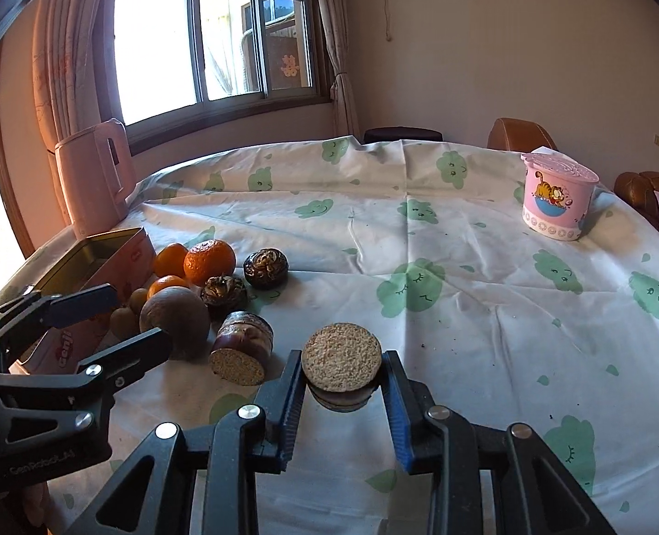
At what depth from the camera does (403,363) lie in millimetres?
144

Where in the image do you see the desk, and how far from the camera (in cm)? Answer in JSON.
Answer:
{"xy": [474, 291], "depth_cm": 19.1}

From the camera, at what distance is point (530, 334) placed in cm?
15.1

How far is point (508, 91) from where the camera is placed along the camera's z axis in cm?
156.1

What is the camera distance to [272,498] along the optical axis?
0.093 meters

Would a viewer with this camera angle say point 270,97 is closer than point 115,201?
No

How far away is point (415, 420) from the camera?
6.8cm

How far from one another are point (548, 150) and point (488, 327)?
405 mm

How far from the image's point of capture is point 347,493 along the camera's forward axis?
93 millimetres

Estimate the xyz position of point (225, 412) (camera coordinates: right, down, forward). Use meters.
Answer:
(-0.058, 0.079, 0.133)

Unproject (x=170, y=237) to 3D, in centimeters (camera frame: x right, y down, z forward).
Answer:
(-21.3, -4.3, 33.4)

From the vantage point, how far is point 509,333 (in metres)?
0.156

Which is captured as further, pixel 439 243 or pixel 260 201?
pixel 260 201

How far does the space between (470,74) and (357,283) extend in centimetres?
240.4

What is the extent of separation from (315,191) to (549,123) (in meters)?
2.323

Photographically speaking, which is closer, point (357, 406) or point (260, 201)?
point (357, 406)

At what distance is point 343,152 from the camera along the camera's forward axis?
15.75 inches

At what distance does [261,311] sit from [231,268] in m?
0.054
